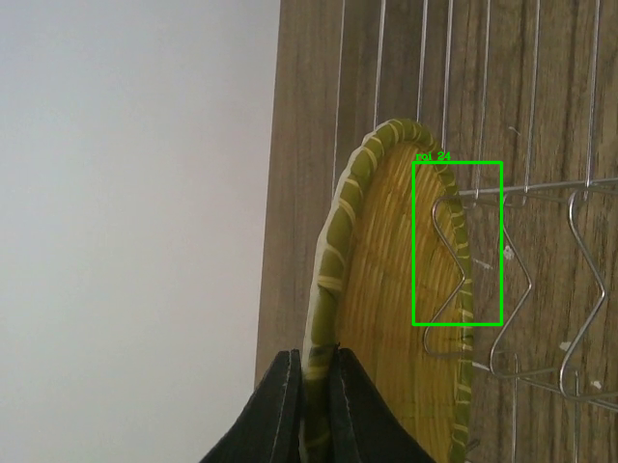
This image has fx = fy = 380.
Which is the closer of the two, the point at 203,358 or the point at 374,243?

point at 374,243

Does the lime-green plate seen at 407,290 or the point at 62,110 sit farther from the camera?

point at 62,110

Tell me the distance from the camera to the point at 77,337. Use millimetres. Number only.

384

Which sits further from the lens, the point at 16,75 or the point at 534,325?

point at 16,75

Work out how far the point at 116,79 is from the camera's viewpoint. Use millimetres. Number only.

402

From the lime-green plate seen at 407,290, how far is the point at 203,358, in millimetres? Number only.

382

